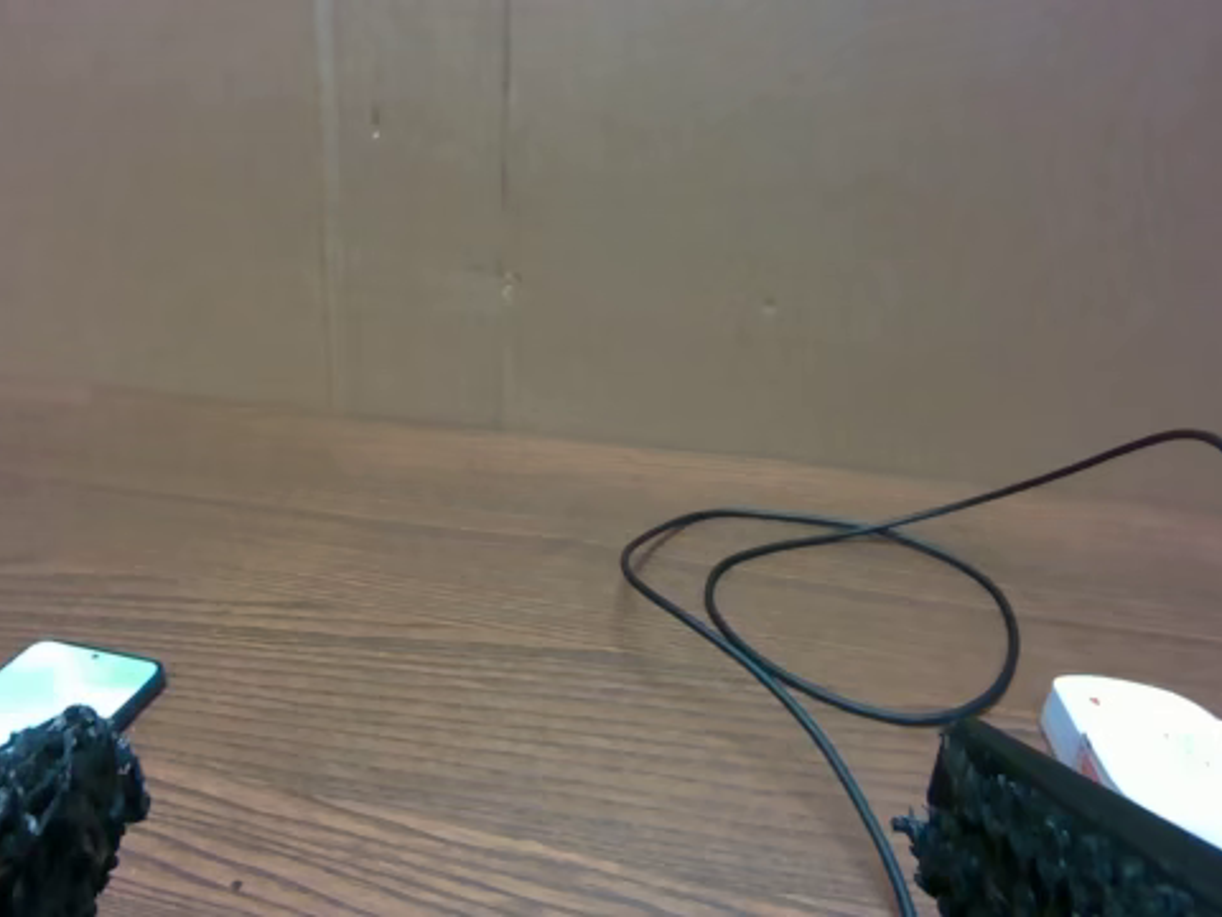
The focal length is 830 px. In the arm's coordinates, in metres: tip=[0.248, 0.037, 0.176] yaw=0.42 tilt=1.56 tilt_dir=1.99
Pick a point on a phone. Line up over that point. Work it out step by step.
Phone: at (59, 676)
Where the gripper would land: below the image
Offset right in the image: about -0.217 m
Offset up in the image: about 0.227 m
Image right, in the arm's axes = (cos(yaw), sin(yaw)) = (cos(0.42), sin(0.42)) = (0.913, 0.408)
Image up, in the arm's axes = (-sin(yaw), cos(yaw)) = (-0.408, 0.913)
Move = offset right * image right + offset up * image up = -0.217 * (0.913, 0.408) + 0.227 * (-0.408, 0.913) = (-0.291, 0.119) m
Goal = tip + move = (0.248, 0.037) + (-0.291, 0.119) = (-0.043, 0.156) m
Length of the move = sqrt((-0.291)^2 + 0.119^2) = 0.314 m
Lined up to begin with (within 0.02 m)? 0.314 >= 0.02, so no
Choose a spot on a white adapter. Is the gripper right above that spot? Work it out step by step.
White adapter: at (1162, 752)
Where the gripper would land: below the image
Offset right in the image: about 0.217 m
Offset up in the image: about 0.138 m
Image right, in the arm's axes = (cos(yaw), sin(yaw)) = (cos(0.42), sin(0.42)) = (0.913, 0.408)
Image up, in the arm's axes = (-sin(yaw), cos(yaw)) = (-0.408, 0.913)
Move = offset right * image right + offset up * image up = 0.217 * (0.913, 0.408) + 0.138 * (-0.408, 0.913) = (0.142, 0.215) m
Goal = tip + move = (0.248, 0.037) + (0.142, 0.215) = (0.390, 0.252) m
Length of the move = sqrt(0.142^2 + 0.215^2) = 0.258 m
Lined up (within 0.02 m)? 0.258 >= 0.02, so no
